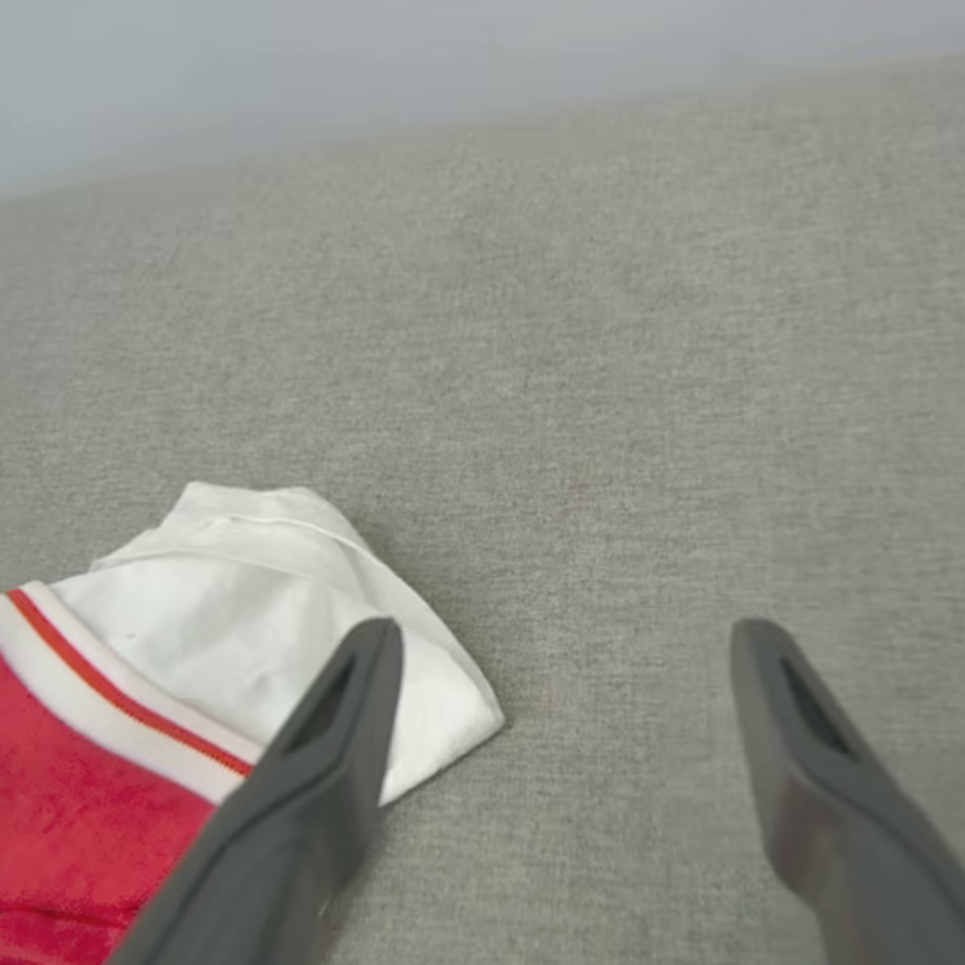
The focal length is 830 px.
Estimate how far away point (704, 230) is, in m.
0.258
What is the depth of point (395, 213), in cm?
29.7
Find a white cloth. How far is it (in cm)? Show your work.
Location: (228, 597)
Edges: (215, 717), (375, 557)
Size in pixels = √((375 − 215)² + (717 − 557)²) = 226 px
True size ≈ 5.0 cm
Distance from the camera = focal length × true size / size in pixels = 830 × 5.0 / 226 = 18.4 cm
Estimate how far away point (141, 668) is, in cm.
18.2
